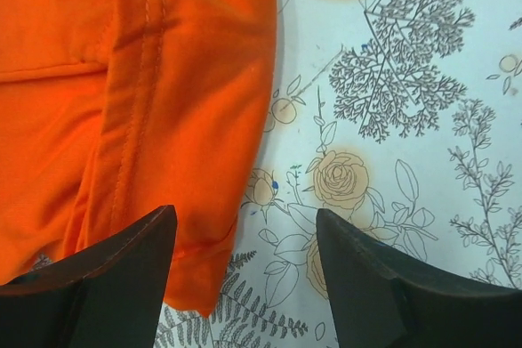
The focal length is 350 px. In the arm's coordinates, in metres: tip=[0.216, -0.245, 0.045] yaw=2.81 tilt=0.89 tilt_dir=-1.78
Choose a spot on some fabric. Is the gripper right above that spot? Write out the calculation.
Fabric: pixel (119, 68)
Where the gripper would land: (253, 209)
Gap right in the picture ≈ -0.050 m
Gap up in the picture ≈ 0.061 m
Picture right, in the arm's axes = (cos(yaw), sin(yaw)) = (cos(2.81), sin(2.81)) = (-0.946, 0.326)
Picture up, in the arm's axes = (-sin(yaw), cos(yaw)) = (-0.326, -0.946)
Move = gap right × picture right + gap up × picture up = -0.050 × (-0.946, 0.326) + 0.061 × (-0.326, -0.946) = (0.027, -0.074) m
New position = tip + move = (0.216, -0.245) + (0.027, -0.074) = (0.243, -0.319) m
Length of the move = √(0.027² + (-0.074)²) = 0.079 m
Lined up (within 0.02 m)? 0.079 ≥ 0.02, so no
